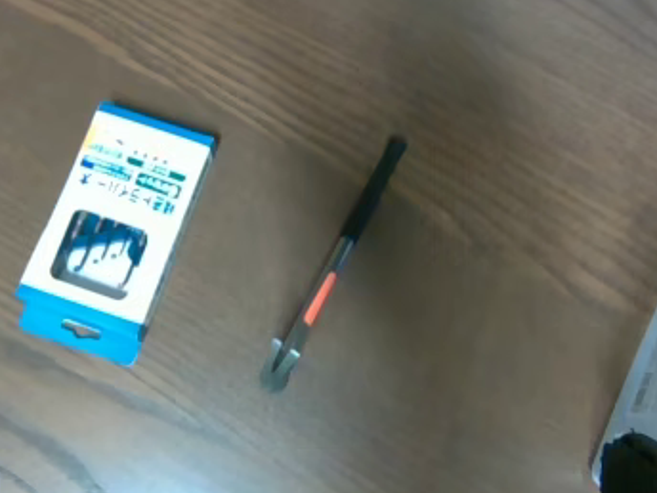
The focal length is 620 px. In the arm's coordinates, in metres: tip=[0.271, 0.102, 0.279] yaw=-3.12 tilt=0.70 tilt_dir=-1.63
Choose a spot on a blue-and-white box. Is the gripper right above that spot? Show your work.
Blue-and-white box: at (100, 262)
Where the gripper would land: (263, 414)
Gap right in the image ≈ -0.102 m
Gap up in the image ≈ 0.088 m
Image right, in the arm's axes = (cos(yaw), sin(yaw)) = (cos(-3.12), sin(-3.12)) = (-1.000, -0.022)
Image up, in the arm's axes = (-sin(yaw), cos(yaw)) = (0.022, -1.000)
Move = gap right * image right + gap up * image up = -0.102 * (-1.000, -0.022) + 0.088 * (0.022, -1.000) = (0.104, -0.086) m
Goal = tip + move = (0.271, 0.102) + (0.104, -0.086) = (0.375, 0.016) m
Length of the move = sqrt(0.104^2 + (-0.086)^2) = 0.135 m
Lined up (within 0.02 m)? 0.135 >= 0.02, so no
